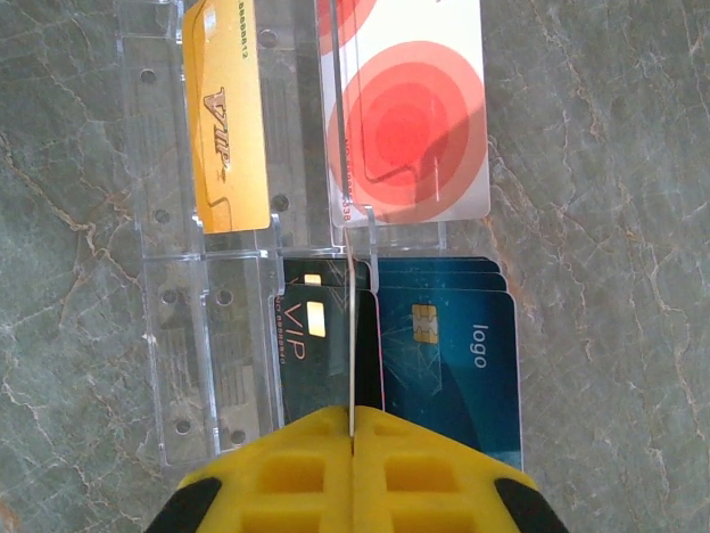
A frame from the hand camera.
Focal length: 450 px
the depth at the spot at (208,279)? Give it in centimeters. ~20.8 centimeters.
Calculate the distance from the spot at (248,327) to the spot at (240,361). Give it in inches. ~0.7 inches.
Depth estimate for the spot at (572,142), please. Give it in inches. ~10.1 inches.
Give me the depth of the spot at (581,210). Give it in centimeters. ~26.2 centimeters.
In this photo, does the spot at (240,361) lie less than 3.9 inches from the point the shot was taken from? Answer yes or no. No.
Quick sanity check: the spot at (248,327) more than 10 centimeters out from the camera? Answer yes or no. Yes.
